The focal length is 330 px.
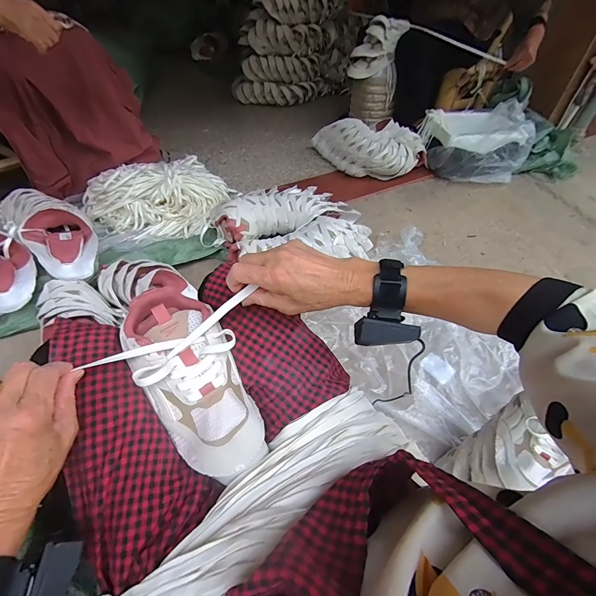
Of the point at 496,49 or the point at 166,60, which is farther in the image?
the point at 166,60

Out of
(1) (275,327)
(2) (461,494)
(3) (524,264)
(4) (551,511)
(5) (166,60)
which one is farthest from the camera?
(5) (166,60)

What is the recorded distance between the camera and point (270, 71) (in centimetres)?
166.5

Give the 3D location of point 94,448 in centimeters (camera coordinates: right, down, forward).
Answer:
(-20.3, 15.0, 32.9)

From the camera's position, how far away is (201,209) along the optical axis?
107.4 cm

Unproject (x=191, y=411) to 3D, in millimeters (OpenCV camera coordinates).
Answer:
(-118, 126, 363)

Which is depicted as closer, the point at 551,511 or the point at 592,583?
the point at 592,583

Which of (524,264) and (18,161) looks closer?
(18,161)

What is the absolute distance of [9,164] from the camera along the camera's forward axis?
1004 millimetres

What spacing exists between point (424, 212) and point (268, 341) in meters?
1.03

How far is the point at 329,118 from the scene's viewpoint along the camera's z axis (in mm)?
1855

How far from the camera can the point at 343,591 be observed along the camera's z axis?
0.21m

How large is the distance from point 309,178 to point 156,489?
123.8 cm

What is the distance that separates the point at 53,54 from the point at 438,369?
53.68 inches

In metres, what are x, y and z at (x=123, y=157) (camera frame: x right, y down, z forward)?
(-0.592, -0.477, 1.118)

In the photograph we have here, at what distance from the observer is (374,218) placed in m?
1.17

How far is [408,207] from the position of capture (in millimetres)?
1242

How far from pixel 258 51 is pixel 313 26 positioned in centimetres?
28.5

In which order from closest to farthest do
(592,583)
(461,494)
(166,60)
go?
(592,583) → (461,494) → (166,60)

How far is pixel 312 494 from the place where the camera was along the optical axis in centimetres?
30.3

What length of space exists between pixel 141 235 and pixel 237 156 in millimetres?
623

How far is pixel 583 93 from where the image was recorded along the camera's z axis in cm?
142.2

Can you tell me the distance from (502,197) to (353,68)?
79.5 cm
